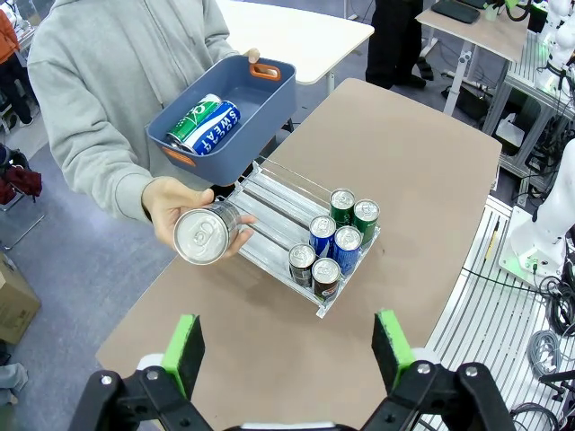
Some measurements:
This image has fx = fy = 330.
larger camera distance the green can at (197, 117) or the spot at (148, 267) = the spot at (148, 267)
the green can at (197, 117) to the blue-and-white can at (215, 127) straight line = 5.0 cm
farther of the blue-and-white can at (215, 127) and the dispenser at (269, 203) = the dispenser
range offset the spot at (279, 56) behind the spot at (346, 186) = 37.2 cm
